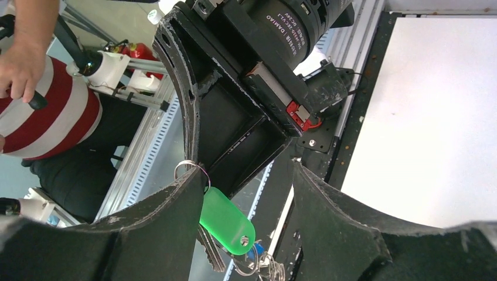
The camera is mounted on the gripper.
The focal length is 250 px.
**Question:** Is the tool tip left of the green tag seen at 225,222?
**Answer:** no

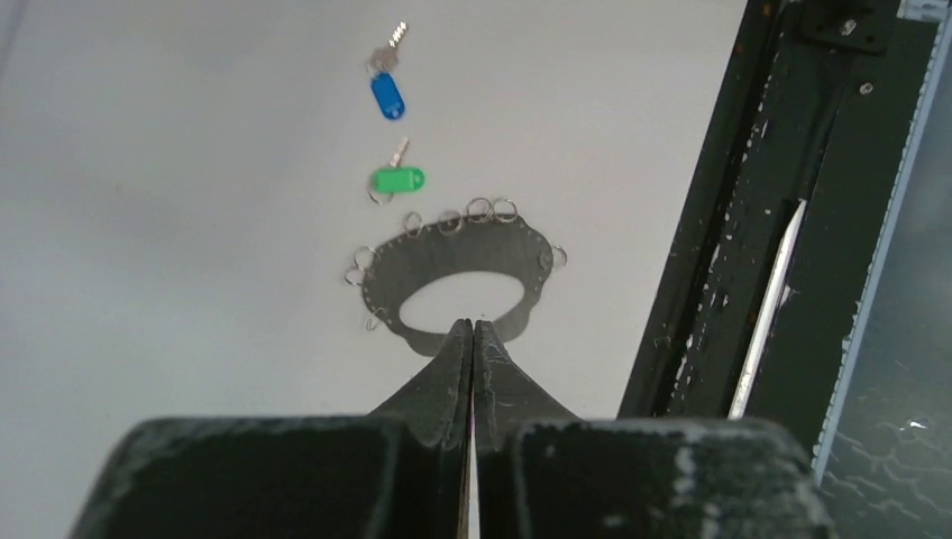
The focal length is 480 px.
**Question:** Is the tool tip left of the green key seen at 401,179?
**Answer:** no

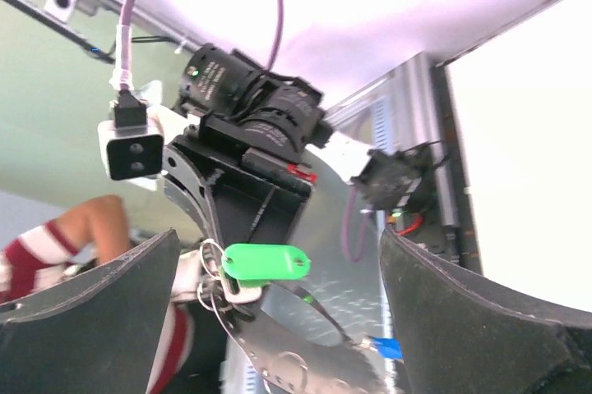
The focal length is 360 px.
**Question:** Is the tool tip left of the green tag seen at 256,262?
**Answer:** no

